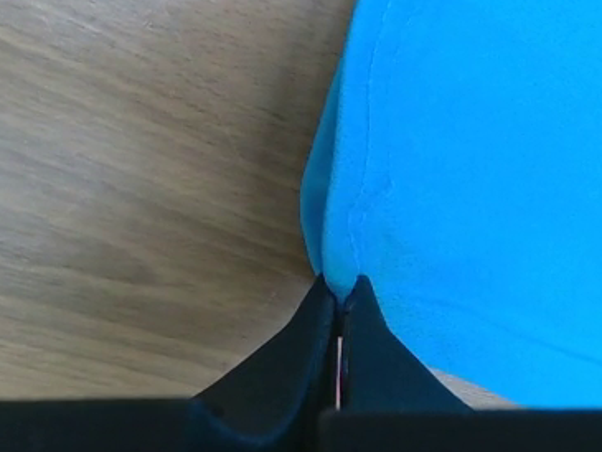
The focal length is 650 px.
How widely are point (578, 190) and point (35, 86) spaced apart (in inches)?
5.26

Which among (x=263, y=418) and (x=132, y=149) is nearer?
(x=263, y=418)

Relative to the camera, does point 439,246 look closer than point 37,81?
No

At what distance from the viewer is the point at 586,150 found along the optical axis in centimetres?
16.2

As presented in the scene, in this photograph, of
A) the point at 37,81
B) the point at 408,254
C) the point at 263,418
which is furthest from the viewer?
the point at 408,254

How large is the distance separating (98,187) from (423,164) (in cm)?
7.6

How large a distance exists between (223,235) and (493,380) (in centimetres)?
8.7

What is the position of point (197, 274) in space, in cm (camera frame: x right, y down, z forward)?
(-2.5, 1.2, 16.0)

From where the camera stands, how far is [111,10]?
140mm

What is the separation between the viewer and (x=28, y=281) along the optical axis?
0.505 feet

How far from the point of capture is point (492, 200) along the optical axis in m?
0.16

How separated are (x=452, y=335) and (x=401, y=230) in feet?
0.12

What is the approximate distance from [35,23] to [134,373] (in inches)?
3.29

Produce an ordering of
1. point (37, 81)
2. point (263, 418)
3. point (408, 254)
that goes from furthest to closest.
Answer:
point (408, 254) > point (37, 81) > point (263, 418)

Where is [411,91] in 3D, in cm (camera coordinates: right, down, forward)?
(2.7, -3.2, 15.2)

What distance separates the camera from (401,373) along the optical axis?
89 millimetres

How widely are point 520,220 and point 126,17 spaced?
107 mm

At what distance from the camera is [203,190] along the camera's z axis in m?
0.15

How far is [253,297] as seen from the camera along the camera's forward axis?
16.3cm

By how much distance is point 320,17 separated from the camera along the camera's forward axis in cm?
14.6

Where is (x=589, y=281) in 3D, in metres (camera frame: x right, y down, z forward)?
(0.082, 0.016, 0.175)

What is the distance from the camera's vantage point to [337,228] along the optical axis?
0.510 ft

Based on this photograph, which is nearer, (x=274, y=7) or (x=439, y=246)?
(x=274, y=7)
